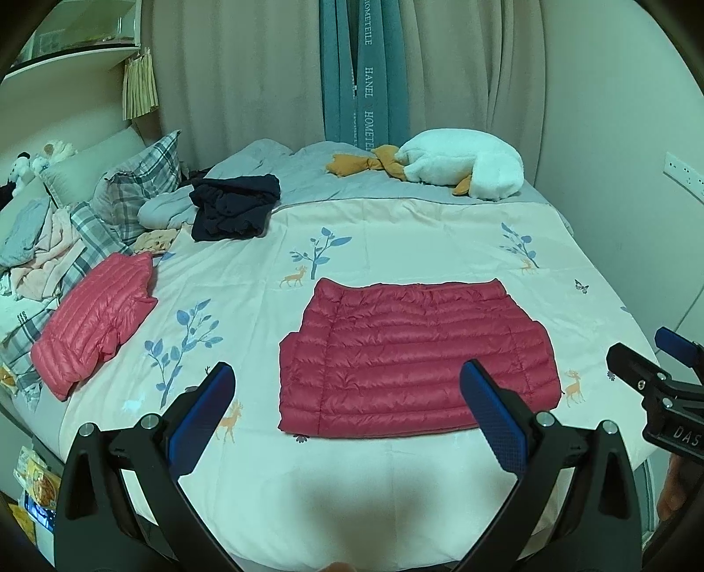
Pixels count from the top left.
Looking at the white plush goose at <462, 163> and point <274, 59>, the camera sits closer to the white plush goose at <462, 163>.
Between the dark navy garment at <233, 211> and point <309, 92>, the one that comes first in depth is the dark navy garment at <233, 211>.
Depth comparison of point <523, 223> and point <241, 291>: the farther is point <523, 223>.
